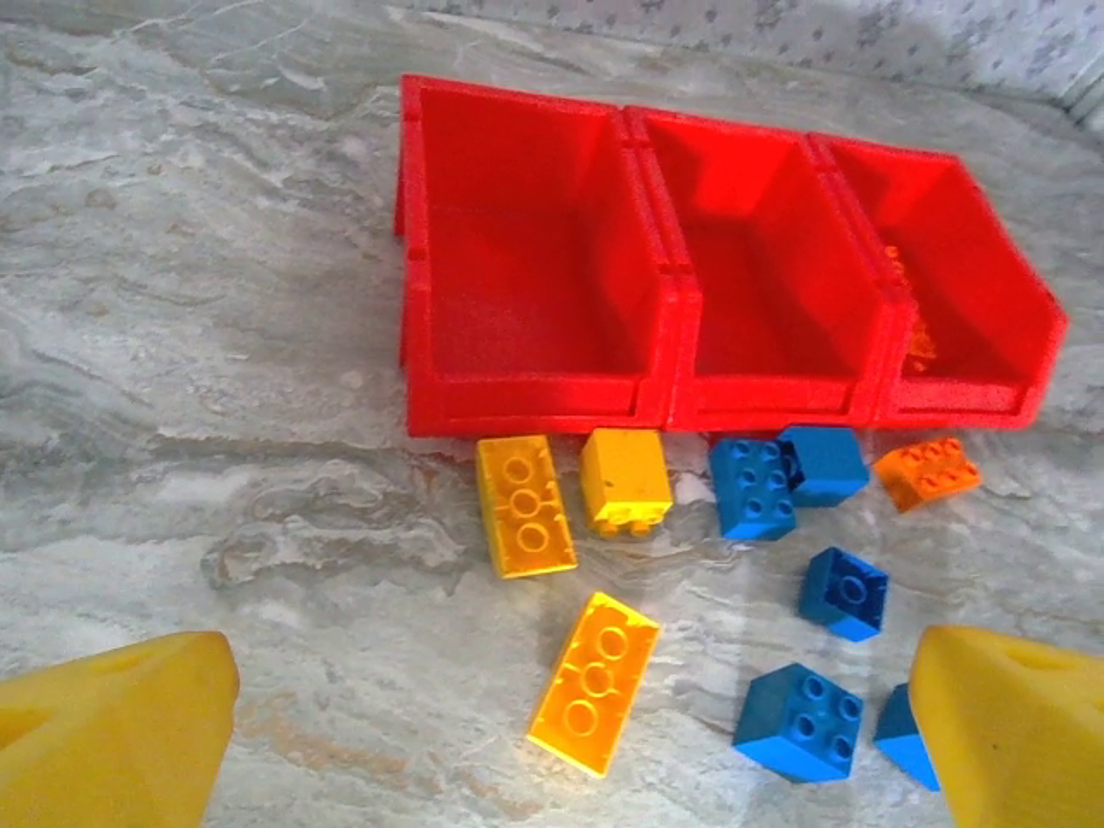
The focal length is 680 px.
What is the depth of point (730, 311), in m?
0.416
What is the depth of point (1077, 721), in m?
0.064
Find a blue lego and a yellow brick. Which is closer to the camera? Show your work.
Blue lego: at (749, 478), depth ≈ 33.5 cm
Yellow brick: at (520, 490), depth ≈ 29.9 cm
Comparison: 29.9 < 33.5
Closer to the camera: yellow brick
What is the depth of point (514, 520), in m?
0.294
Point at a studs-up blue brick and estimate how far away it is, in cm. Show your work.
Pixel: (799, 720)
Edge pixels: (743, 705), (854, 742)
Size in pixels = √((854 − 743)² + (742 − 705)²) = 117 px
True size ≈ 4.6 cm
Distance from the camera = focal length × true size / size in pixels = 680 × 4.6 / 117 = 26.7 cm
